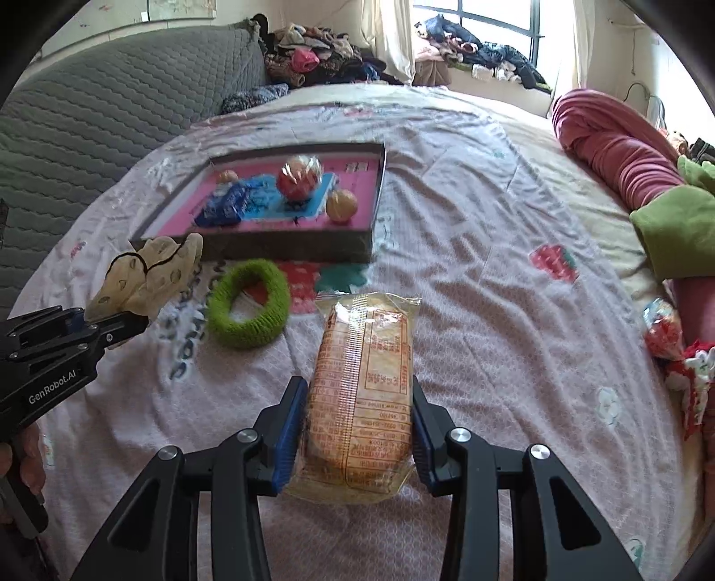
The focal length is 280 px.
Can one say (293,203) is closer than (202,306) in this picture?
No

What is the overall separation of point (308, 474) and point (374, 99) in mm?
1098

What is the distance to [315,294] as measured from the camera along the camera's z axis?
215mm

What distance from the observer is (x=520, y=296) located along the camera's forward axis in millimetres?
199

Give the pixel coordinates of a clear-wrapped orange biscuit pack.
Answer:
(364,393)

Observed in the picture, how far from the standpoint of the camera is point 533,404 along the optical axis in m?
0.141

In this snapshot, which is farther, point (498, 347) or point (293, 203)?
point (293, 203)

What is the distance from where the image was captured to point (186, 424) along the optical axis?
0.468 ft

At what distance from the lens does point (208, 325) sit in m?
0.198

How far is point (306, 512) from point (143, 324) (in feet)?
0.528

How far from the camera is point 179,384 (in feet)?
0.534

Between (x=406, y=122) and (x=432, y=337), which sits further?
(x=406, y=122)

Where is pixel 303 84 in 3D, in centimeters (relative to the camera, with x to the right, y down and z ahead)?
(-31.5, -140.3, 123.1)

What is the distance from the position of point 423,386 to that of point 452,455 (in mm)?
91

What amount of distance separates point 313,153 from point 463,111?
0.592 meters

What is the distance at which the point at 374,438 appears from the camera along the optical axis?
84 mm

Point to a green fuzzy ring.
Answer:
(248, 308)

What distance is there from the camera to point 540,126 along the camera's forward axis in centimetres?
71.9

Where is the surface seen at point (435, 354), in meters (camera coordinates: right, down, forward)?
(0.053, 0.027, 0.174)
